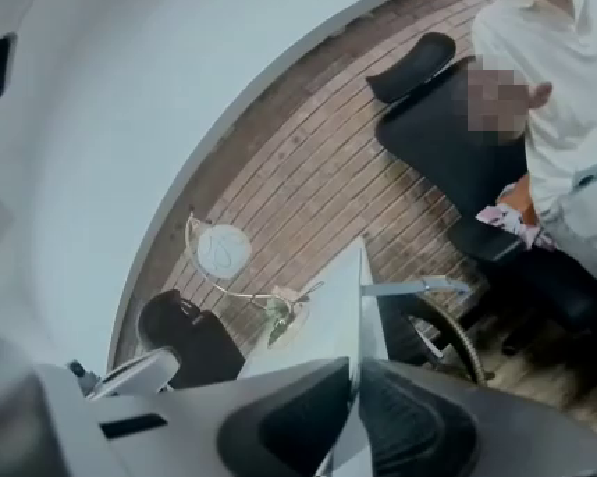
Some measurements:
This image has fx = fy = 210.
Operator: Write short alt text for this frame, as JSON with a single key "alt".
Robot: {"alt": "Tilted gripper-camera view of a room with a person seated in a black office chair near a brick-patterned surface"}
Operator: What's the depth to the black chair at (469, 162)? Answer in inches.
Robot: 20.3 inches.
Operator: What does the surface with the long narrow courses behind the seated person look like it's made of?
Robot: It looks like brick, or a brick-patterned covering.
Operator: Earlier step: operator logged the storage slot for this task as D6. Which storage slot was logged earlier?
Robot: The logged storage slot was D6.
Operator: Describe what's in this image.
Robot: A tilted wide-angle view from a gripper shows a person in a white top on a black office chair, with a brick-patterned surface behind, a white panel or tabletop edge, a pale round object with a cord-like strand, and the dark-padded gripper jaws at the bottom.
